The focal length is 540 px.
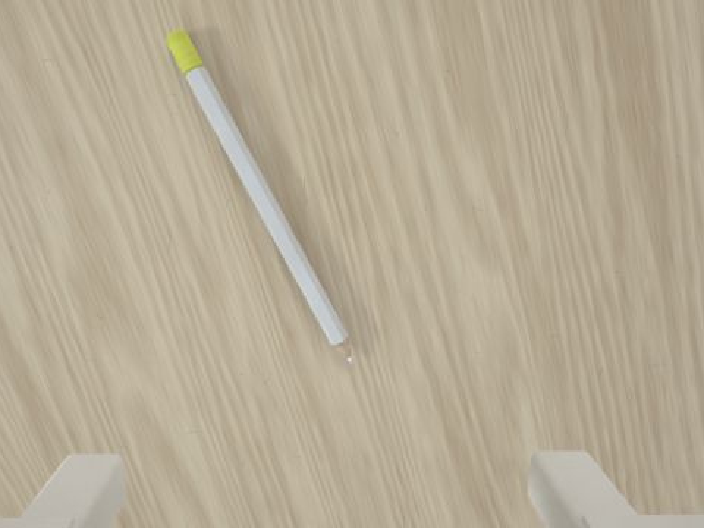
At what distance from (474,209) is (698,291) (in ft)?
0.34

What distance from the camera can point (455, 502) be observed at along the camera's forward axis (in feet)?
0.85

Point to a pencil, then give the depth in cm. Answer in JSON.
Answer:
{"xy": [257, 188], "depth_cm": 21.2}

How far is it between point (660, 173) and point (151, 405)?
0.782 feet

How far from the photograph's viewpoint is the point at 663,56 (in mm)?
216

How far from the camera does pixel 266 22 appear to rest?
0.20 m

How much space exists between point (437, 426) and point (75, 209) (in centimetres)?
18.4

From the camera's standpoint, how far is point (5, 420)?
23.8 cm

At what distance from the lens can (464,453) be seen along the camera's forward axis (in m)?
0.25

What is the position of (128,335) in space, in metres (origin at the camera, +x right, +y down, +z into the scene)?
(-0.098, 0.031, 0.232)

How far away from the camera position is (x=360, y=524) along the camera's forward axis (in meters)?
0.26

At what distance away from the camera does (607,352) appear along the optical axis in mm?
246

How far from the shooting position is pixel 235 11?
7.98 inches

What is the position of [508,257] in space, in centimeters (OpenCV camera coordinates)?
(6.5, -0.3, 23.3)
